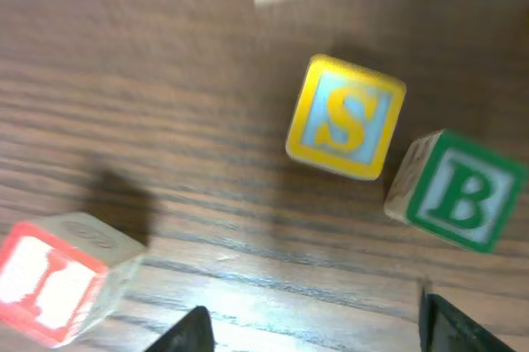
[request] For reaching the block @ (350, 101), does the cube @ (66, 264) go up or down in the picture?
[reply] up
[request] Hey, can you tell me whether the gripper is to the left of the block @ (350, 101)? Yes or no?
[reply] Yes.
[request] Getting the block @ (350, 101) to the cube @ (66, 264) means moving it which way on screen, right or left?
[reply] left
